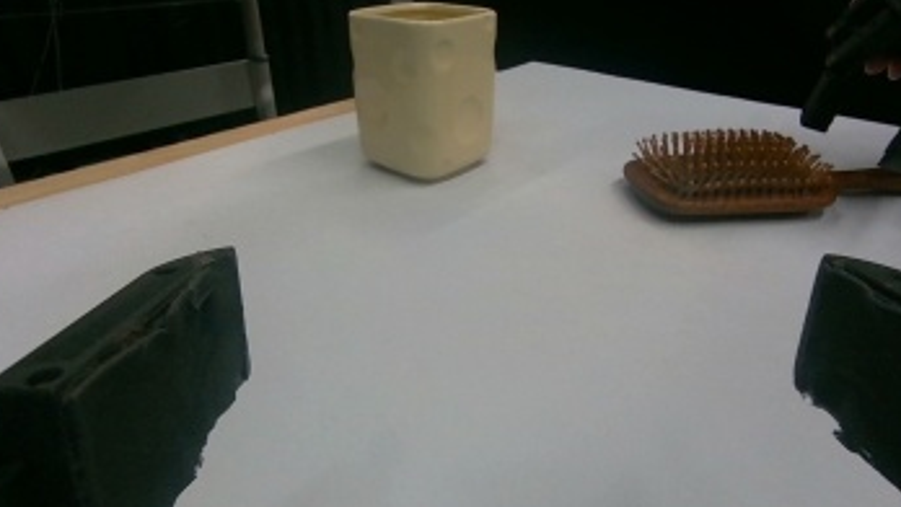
A hand reaching in from which edge of the photo is less likely to knock the brown wooden hairbrush, right or left? Format: JSON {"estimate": "left"}
If a finger tracing straight across the picture must touch the brown wooden hairbrush before the cream ceramic cup, does it start from the left or right? Format: JSON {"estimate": "right"}
If the picture were mirrored top-to-bottom, would the cream ceramic cup then sit nearer the bottom edge than the brown wooden hairbrush? Format: JSON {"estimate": "yes"}
